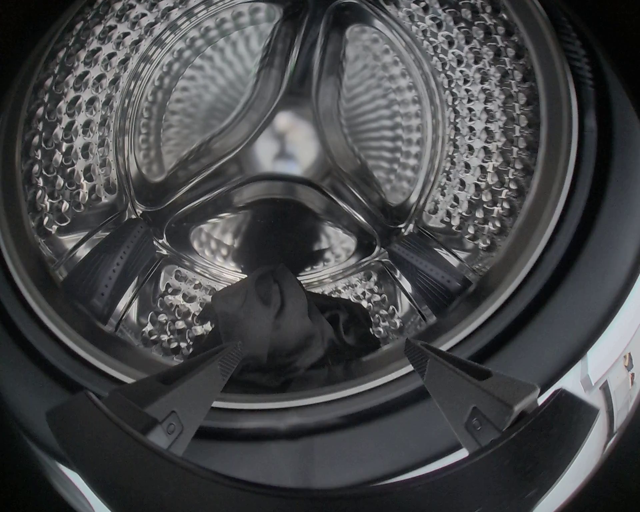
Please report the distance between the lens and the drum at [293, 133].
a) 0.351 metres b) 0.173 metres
b) 0.173 metres

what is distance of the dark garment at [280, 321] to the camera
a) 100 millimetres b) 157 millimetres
b) 157 millimetres

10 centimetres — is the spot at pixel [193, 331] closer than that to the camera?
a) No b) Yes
a) No

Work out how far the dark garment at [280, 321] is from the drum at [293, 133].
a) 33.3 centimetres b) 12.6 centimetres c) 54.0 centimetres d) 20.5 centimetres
d) 20.5 centimetres

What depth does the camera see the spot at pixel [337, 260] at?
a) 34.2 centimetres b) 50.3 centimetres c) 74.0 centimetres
a) 34.2 centimetres

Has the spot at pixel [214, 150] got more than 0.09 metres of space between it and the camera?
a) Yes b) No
a) Yes

